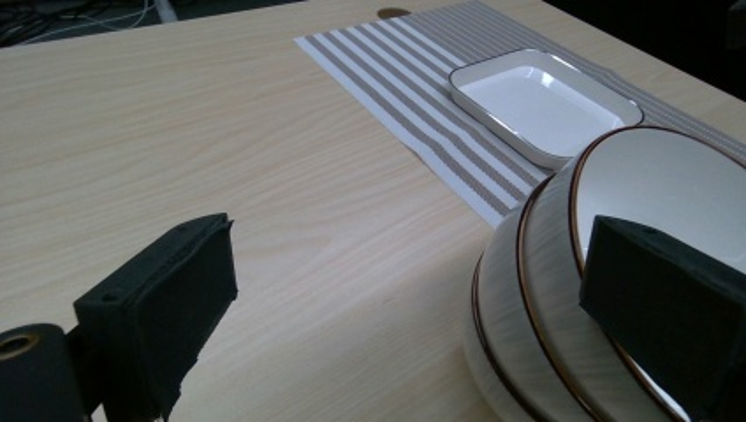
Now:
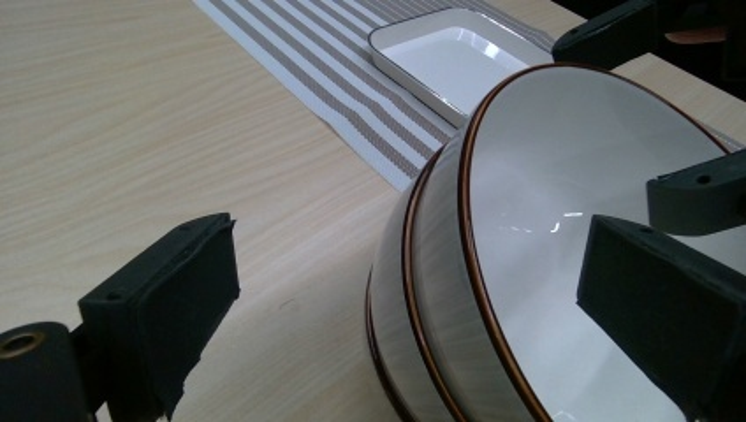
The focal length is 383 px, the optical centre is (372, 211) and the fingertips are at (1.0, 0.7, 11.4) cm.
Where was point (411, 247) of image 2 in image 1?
[524, 254]
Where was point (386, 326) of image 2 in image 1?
[496, 312]
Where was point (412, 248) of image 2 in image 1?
[524, 255]
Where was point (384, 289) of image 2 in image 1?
[496, 285]
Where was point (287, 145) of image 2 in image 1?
[382, 169]
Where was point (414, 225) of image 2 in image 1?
[525, 240]
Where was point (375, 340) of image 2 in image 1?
[482, 325]
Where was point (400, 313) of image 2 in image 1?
[512, 301]
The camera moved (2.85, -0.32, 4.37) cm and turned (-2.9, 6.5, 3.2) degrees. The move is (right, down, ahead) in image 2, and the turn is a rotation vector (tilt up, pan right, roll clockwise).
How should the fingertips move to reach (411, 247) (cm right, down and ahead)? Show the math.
In image 1: (524, 254)
Lens distortion: small
With the camera's turn undone = (524, 254) rotated by (2.9, -6.5, -3.2) degrees = (477, 226)
Disparity in x = 477 − 411 = 66 px
Pixels from centre = 477 − 372 = 105 px
Depth = (focal length × move right − pixels from centre × move ahead) ÷ disparity = (383 × 2.85 − 105 × 4.37) ÷ 66 = (1091.55 − 458.85) ÷ 66 = 632.7 ÷ 66 = 9.6 cm
Right of the camera = (x − centre x) × depth ÷ focal length = (411 − 372) × 9.6 ÷ 383 = 1.0 cm
Down from the camera = (y − centre y) × depth ÷ focal length = (247 − 211) × 9.6 ÷ 383 = 0.9 cm
Offset = (right, down, depth) − fingertips = (1.0, 0.9, 9.6) − (1.0, 0.7, 11.4) = (0.0, 0.2, -1.8) cm
Between the fingers? yes
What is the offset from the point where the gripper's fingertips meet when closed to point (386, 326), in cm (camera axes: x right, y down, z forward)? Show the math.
In image 1: (496, 312)
Lens distortion: small
With the camera's turn undone = (496, 312) rotated by (2.9, -6.5, -3.2) degrees = (453, 283)
Disparity in x = 453 − 386 = 67 px
Pixels from centre = 453 − 372 = 81 px
Depth = (focal length × move right − pixels from centre × move ahead) ÷ disparity = (383 × 2.85 − 81 × 4.37) ÷ 67 = (1091.55 − 353.97) ÷ 67 = 737.58 ÷ 67 = 11.0 cm
Right of the camera = (x − centre x) × depth ÷ focal length = (386 − 372) × 11.0 ÷ 383 = 0.4 cm
Down from the camera = (y − centre y) × depth ÷ focal length = (326 − 211) × 11.0 ÷ 383 = 3.3 cm
Offset = (right, down, depth) − fingertips = (0.4, 3.3, 11.0) − (1.0, 0.7, 11.4) = (-0.6, 2.6, -0.4) cm
Between the fingers? no
